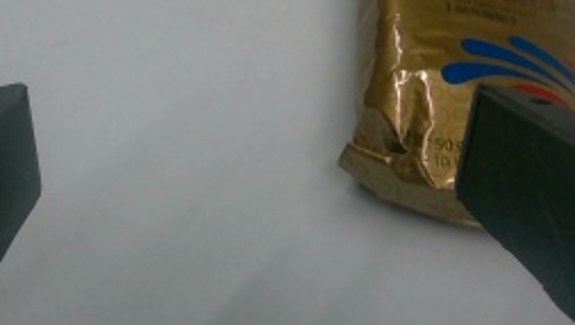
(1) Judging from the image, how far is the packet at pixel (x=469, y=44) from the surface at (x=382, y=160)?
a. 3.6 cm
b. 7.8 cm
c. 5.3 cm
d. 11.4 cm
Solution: c
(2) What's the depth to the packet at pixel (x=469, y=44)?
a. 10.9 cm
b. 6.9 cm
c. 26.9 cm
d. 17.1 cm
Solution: d
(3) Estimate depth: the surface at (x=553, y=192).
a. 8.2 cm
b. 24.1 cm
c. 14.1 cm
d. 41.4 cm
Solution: a
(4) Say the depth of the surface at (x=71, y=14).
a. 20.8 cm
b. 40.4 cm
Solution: a
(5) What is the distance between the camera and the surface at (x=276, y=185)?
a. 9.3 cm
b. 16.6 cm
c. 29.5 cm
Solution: b
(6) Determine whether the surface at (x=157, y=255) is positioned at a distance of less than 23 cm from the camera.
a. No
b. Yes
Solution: b
